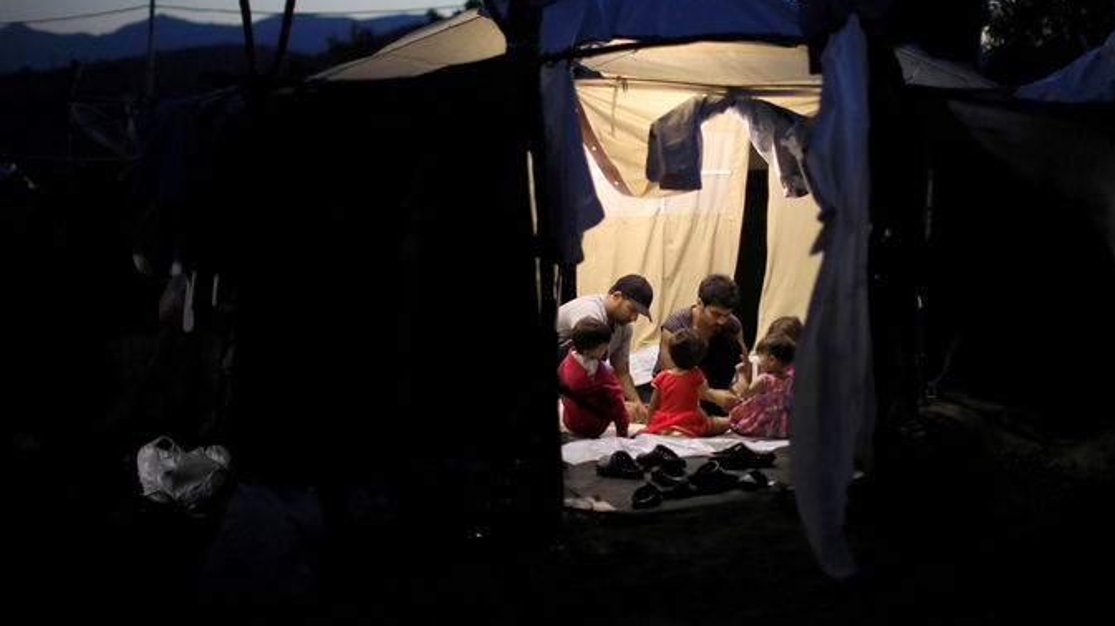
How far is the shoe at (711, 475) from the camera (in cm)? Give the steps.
Edges: (688, 476), (739, 477)
Real size parallel to the image plane: about 27.6 cm
Apparent size = sqrt((739 - 688)^2 + (477 - 476)^2) = 51 px
Focal length: about 970 px
Distance from the camera = focal length * real size / apparent size = 970 * 27.6 / 51 = 524.9 cm
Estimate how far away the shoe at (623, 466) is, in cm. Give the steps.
Edges: (595, 469), (644, 472)
Real size parallel to the image plane: about 28.0 cm
Apparent size = sqrt((644 - 595)^2 + (472 - 469)^2) = 49 px
Distance from the camera = focal length * real size / apparent size = 970 * 28.0 / 49 = 554.3 cm
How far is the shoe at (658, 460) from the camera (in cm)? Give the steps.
Edges: (636, 458), (686, 464)
Real size parallel to the image plane: about 29.8 cm
Apparent size = sqrt((686 - 636)^2 + (464 - 458)^2) = 50 px
Distance from the camera = focal length * real size / apparent size = 970 * 29.8 / 50 = 578.1 cm
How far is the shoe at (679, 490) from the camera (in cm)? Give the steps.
Edges: (660, 492), (697, 487)
Real size parallel to the image plane: about 19.5 cm
Apparent size = sqrt((697 - 660)^2 + (492 - 487)^2) = 37 px
Distance from the camera = focal length * real size / apparent size = 970 * 19.5 / 37 = 511.2 cm
